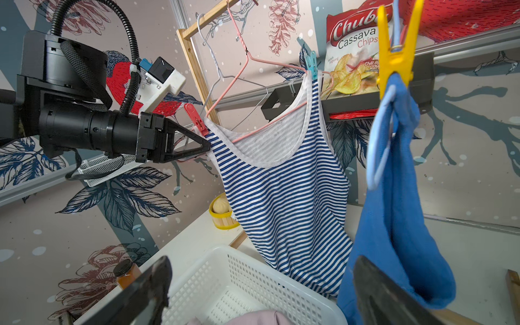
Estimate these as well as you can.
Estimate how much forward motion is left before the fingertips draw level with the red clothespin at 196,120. Close to 25.8 cm.
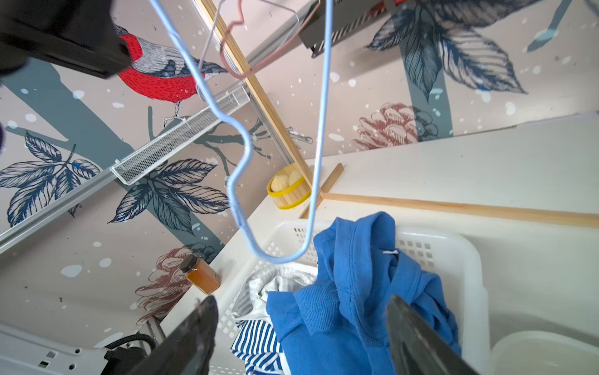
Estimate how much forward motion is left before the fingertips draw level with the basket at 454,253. Close to 12.5 cm.
